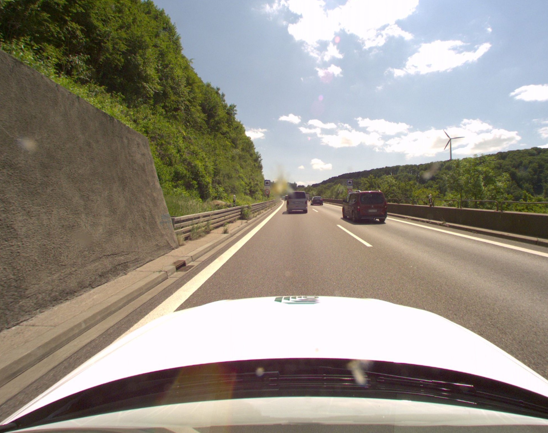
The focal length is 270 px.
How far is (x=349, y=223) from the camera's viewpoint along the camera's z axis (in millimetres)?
14740

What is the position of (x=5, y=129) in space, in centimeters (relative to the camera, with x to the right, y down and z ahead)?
(-345, -112, 369)

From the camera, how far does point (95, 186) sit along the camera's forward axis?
5.14m

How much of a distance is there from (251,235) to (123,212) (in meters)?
5.40

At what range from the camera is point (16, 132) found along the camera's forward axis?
3.82 metres

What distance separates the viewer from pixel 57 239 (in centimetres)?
411

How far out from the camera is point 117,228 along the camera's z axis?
5.44 m

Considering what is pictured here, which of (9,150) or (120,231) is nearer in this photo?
(9,150)

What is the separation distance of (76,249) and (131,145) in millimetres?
3124

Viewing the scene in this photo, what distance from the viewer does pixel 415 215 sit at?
16.6 metres

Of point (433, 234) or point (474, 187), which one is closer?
point (433, 234)

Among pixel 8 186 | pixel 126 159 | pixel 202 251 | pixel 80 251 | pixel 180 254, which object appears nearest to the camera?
pixel 8 186

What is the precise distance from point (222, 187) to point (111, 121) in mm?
16023

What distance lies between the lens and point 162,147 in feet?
51.5

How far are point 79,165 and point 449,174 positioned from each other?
27.7 metres

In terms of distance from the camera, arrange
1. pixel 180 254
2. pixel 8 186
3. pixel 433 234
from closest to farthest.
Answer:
1. pixel 8 186
2. pixel 180 254
3. pixel 433 234

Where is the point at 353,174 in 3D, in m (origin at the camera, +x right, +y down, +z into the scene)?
(11.38, -5.95, 37.56)

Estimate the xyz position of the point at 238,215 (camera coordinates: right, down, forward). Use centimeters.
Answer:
(-201, -12, 1608)

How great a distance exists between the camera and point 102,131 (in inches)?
222

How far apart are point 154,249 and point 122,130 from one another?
9.16ft

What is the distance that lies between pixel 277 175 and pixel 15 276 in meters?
35.4

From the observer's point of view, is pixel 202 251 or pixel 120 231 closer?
pixel 120 231

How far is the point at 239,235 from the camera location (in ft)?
35.6
